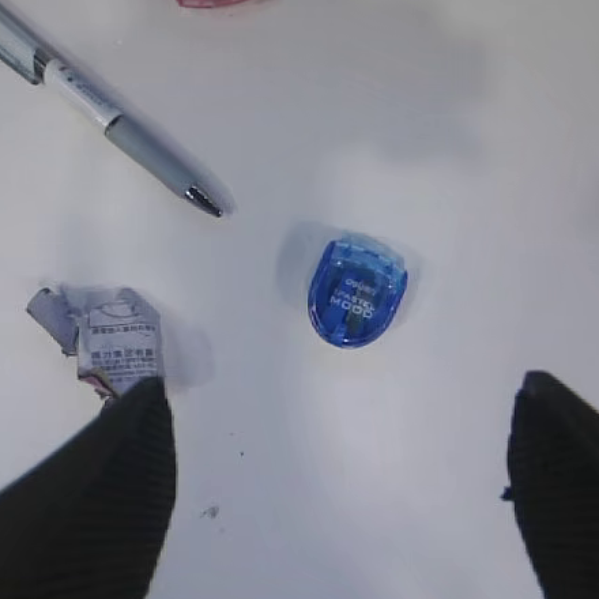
forward gripper travel left to the blue pencil sharpener: 136 mm.
forward gripper travel left to the paper wad: 128 mm.
L/R of the blue pencil sharpener w.r.t. gripper: Right.
lateral correction for the paper wad: Left.
